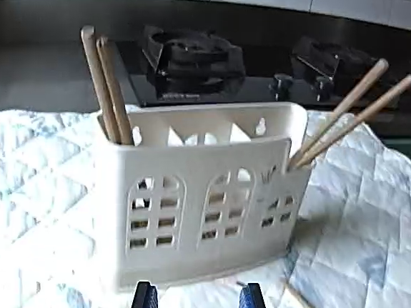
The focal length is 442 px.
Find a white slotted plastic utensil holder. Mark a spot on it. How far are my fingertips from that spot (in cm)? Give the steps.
Where the fingertips would meet: at (197, 300), depth: about 13.1 cm
White slotted plastic utensil holder: at (204, 199), depth: about 35.0 cm
Ahead = object depth - fingertip depth = 35.0 - 13.1 = 21.9 cm
Right of the fingertips: about 0.4 cm
Down from the fingertips: about -2.4 cm
Distance = sqrt(ahead^2 + right^2 + down^2) = sqrt(21.9^2 + 0.4^2 + (-2.4)^2) = 22.0 cm
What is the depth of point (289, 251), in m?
0.455
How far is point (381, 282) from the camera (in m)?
0.428
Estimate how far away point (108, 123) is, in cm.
28.3
